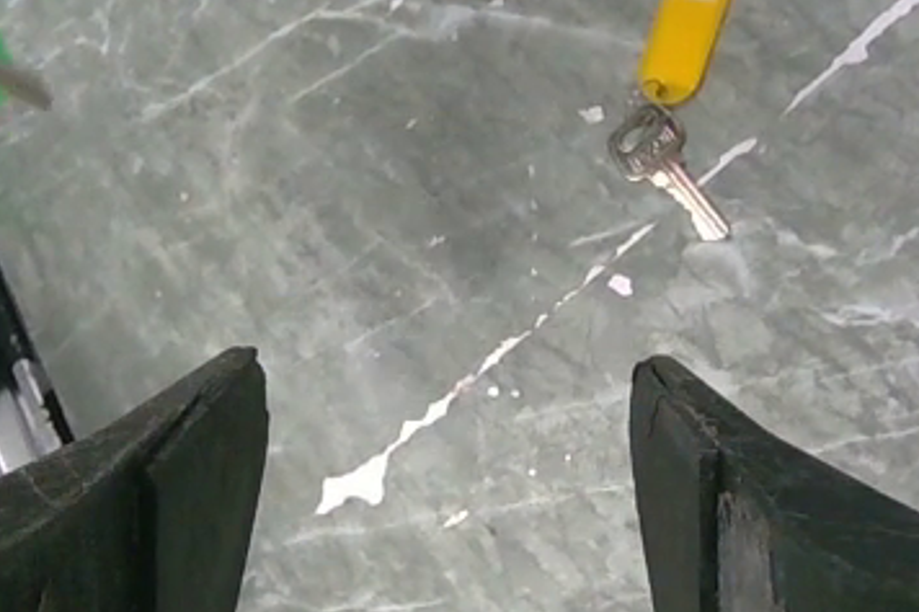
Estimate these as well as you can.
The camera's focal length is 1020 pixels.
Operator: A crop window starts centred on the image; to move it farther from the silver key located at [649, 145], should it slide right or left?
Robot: Left.
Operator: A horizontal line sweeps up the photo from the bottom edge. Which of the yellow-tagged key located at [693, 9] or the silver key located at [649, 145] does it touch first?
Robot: The silver key.
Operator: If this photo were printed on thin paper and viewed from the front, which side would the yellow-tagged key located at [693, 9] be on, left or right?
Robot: Right.
